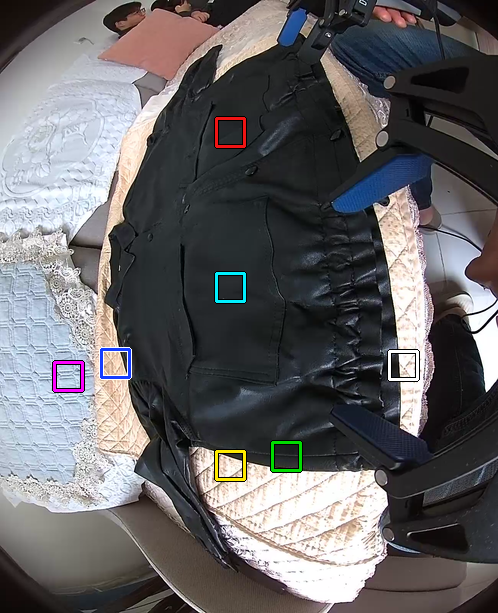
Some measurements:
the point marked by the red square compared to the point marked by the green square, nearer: The point marked by the green square.
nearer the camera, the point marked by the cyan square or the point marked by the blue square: The point marked by the cyan square.
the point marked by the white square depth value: 15cm.
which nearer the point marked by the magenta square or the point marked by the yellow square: The point marked by the yellow square.
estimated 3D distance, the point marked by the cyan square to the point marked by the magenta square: 48cm.
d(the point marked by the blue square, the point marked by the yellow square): 37cm.
